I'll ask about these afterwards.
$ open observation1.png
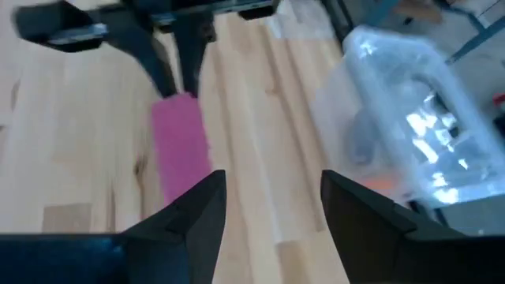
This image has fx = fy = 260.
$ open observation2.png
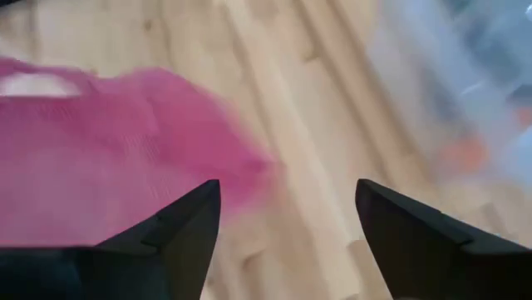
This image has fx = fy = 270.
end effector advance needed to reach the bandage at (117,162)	23.6 cm
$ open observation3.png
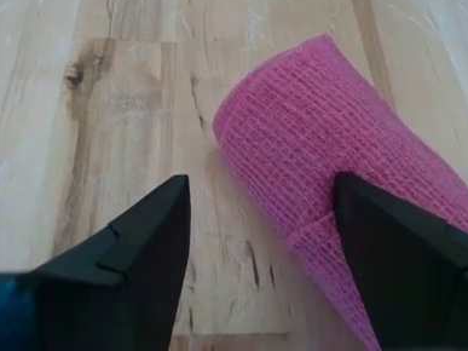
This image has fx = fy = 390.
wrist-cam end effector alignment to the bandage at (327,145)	Right 1.7 cm / up 1.3 cm
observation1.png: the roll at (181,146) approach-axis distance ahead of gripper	7.7 cm
